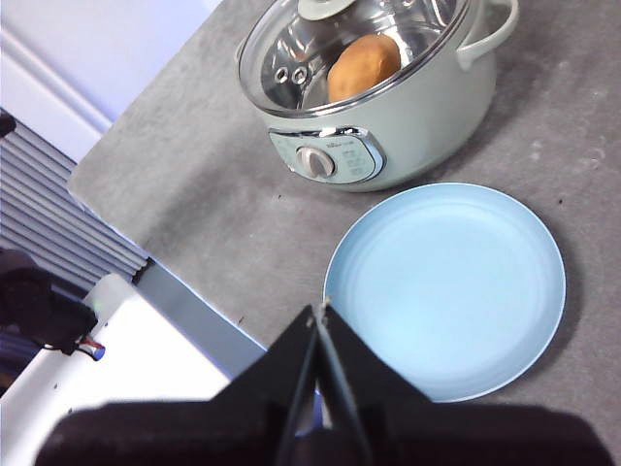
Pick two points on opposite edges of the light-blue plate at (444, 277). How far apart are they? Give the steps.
True span ≈ 19.5 cm
Edges: (377, 205), (533, 361)
Apparent span = √((533 − 377)² + (361 − 205)²) = 221 px
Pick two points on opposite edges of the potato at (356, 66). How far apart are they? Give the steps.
True span ≈ 7.7 cm
Edges: (328, 82), (396, 45)
Apparent span = √((396 − 328)² + (82 − 45)²) = 77 px
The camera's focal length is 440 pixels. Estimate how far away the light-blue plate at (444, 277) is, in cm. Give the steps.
Distance from the camera = focal length × true span / apparent span = 440 × 19.5 / 221 = 38.8 cm
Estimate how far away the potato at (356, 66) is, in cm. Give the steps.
Distance from the camera = focal length × true span / apparent span = 440 × 7.7 / 77 = 44.0 cm
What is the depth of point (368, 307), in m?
0.41
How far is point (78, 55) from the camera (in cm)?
133.2
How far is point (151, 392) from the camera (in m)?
0.48
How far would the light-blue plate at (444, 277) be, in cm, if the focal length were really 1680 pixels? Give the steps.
Distance from the camera = focal length × true span / apparent span = 1680 × 19.5 / 221 = 148.2 cm
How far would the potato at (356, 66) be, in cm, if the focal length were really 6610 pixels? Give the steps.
Distance from the camera = focal length × true span / apparent span = 6610 × 7.7 / 77 = 661.0 cm
